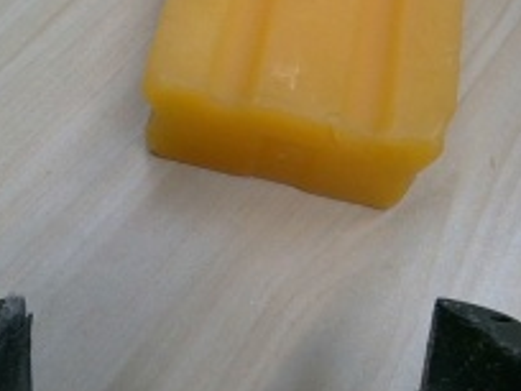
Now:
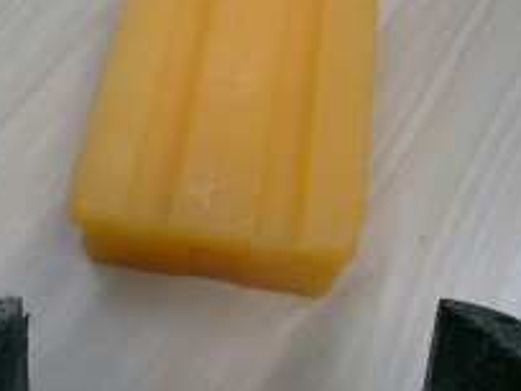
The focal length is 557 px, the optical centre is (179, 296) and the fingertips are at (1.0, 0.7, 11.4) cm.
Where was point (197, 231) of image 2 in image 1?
[281, 112]
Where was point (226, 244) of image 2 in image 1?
[307, 130]
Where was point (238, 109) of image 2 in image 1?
out of view
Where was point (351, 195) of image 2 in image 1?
[441, 90]
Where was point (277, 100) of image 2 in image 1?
out of view
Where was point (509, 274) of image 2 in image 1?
out of view
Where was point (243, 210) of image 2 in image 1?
[329, 96]
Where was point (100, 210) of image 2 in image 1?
[180, 84]
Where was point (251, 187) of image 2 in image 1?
[338, 74]
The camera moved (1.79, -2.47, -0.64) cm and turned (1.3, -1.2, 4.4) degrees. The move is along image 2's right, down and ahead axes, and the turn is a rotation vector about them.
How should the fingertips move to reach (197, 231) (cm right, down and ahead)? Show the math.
Match in image 1: (281, 112)
Lens distortion: small
Corrected for the turn = (281, 112) rotated by (-1.3, 1.2, -4.4) degrees = (278, 118)
Parallax in y = 118 - 231 = -113 px
Pixels from centre = 118 - 296 = -178 px
Depth = (focal length · move down - pixels from centre · move ahead) / parallax = (557 · (-2.47) - (-178) · (-0.64)) / (-113) = (-1375.79 - 113.92) / (-113) = -1489.71 / (-113) = 13.2 cm
Right of the camera = (x - centre x) · depth / focal length = (197 - 179) · 13.2 / 557 = 0.4 cm
Down from the camera = (y - centre y) · depth / focal length = (231 - 296) · 13.2 / 557 = -1.5 cm
Offset = (right, down, depth) - fingertips = (0.4, -1.5, 13.2) - (1.0, 0.7, 11.4) = (-0.6, -2.2, 1.8) cm
Between the fingers? no
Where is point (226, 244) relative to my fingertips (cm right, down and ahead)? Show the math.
Match in image 1: (307, 130)
Lens distortion: small
Corrected for the turn = (307, 130) rotated by (-1.3, 1.2, -4.4) degrees = (306, 133)
Parallax in y = 133 - 244 = -111 px
Pixels from centre = 133 - 296 = -163 px
Depth = (focal length · move down - pixels from centre · move ahead) / parallax = (557 · (-2.47) - (-163) · (-0.64)) / (-111) = (-1375.79 - 104.32) / (-111) = -1480.11 / (-111) = 13.3 cm
Right of the camera = (x - centre x) · depth / focal length = (226 - 179) · 13.3 / 557 = 1.1 cm
Down from the camera = (y - centre y) · depth / focal length = (244 - 296) · 13.3 / 557 = -1.2 cm
Offset = (right, down, depth) - fingertips = (1.1, -1.2, 13.3) - (1.0, 0.7, 11.4) = (0.1, -1.9, 1.9) cm
Between the fingers? no
